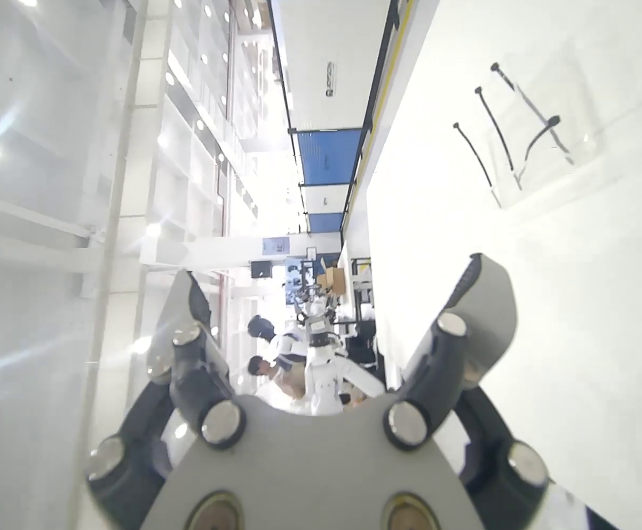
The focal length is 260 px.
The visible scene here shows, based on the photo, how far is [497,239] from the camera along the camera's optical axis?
0.863 ft

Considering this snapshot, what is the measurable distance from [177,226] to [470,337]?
5.472 meters

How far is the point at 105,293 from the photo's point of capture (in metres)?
3.732

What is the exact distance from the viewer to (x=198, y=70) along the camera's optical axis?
14.849ft

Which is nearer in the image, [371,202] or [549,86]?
[549,86]

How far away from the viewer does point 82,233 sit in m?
3.279

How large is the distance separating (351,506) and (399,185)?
0.589m

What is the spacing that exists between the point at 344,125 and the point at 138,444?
343.5 cm

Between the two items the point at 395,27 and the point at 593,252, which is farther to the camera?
the point at 395,27

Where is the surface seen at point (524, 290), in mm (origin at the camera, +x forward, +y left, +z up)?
(231, -199, -24)

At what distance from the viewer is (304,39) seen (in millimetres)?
2034

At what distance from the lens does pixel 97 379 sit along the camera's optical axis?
3.390m

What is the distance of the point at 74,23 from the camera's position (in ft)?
9.398

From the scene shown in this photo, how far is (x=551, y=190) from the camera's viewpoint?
0.198 metres

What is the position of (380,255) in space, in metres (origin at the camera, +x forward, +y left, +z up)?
(0.769, -0.199, 0.034)

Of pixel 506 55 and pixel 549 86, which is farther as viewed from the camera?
pixel 506 55

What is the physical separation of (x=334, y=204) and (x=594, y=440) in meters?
4.611

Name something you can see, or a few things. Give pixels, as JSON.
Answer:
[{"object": "zip ties", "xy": [502, 140]}, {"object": "clear sheet", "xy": [560, 165]}]
